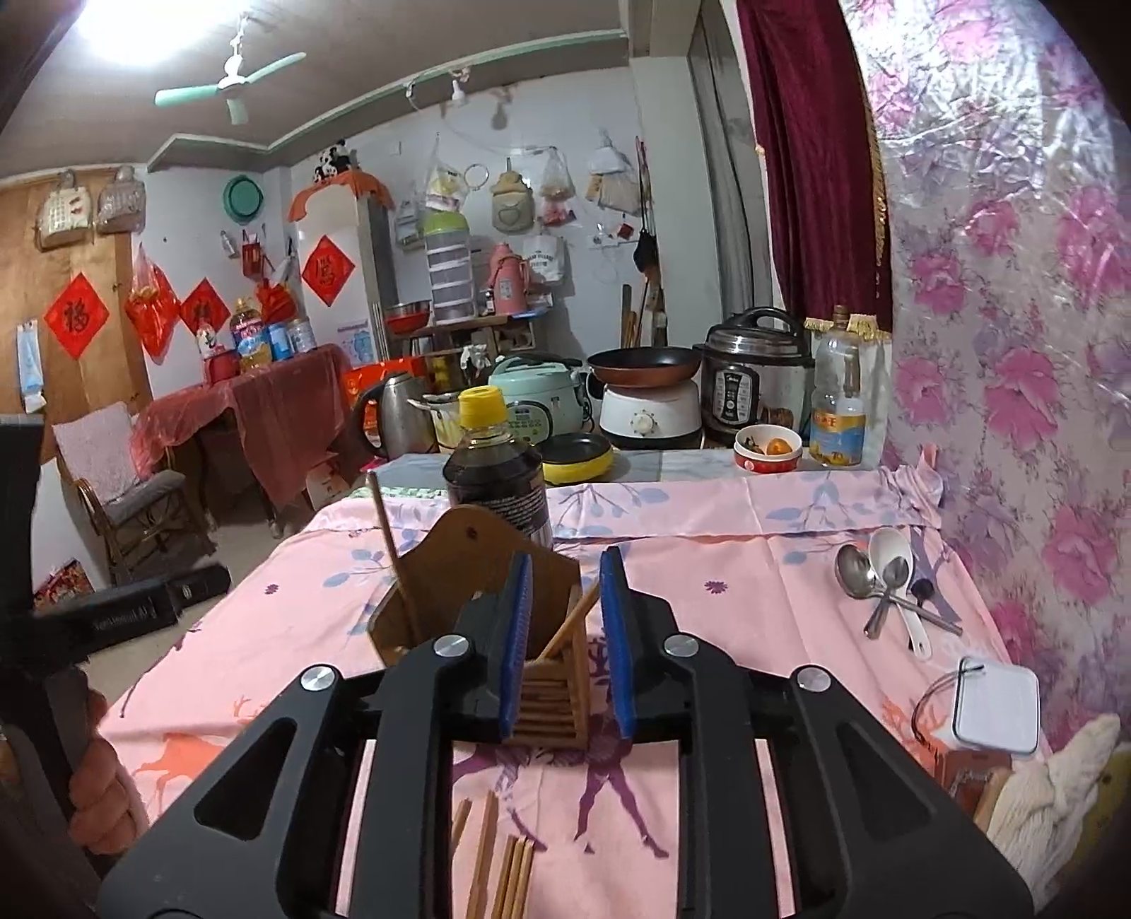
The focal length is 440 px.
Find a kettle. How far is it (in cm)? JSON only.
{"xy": [402, 425], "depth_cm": 103.2}
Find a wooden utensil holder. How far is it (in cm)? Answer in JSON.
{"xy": [465, 553], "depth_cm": 29.6}
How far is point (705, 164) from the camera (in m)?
1.807
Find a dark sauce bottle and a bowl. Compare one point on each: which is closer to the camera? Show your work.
Dark sauce bottle: at (493, 470), depth ≈ 29.8 cm
Bowl: at (748, 461), depth ≈ 66.1 cm
Depths: 29.8 < 66.1
Closer to the camera: dark sauce bottle
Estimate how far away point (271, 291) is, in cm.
231.3
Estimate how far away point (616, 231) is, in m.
2.191
